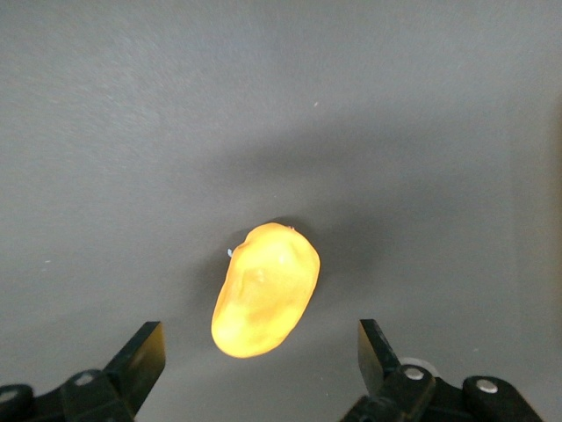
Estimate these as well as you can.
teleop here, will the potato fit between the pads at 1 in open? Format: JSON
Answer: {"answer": false}
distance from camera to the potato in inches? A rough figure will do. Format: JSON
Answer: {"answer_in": 8}
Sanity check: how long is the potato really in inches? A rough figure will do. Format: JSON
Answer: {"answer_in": 4}
